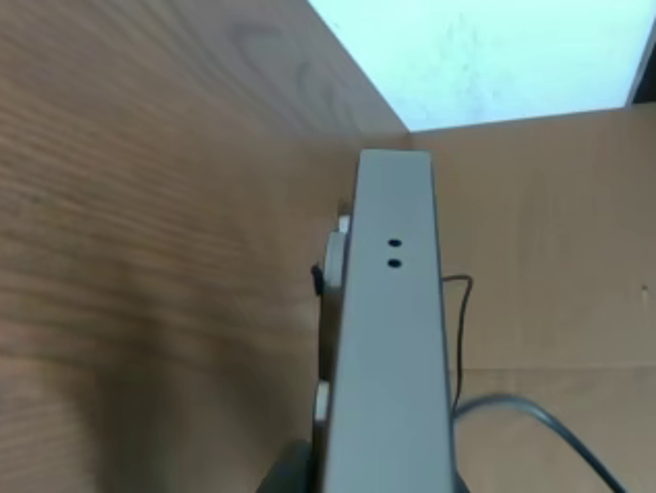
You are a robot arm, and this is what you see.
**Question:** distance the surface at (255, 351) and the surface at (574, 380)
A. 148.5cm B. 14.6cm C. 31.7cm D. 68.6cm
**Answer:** D

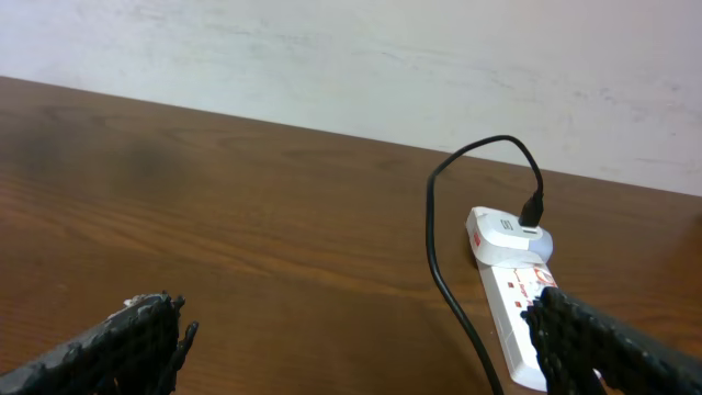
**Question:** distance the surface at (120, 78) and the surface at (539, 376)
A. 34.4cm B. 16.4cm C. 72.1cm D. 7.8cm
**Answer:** C

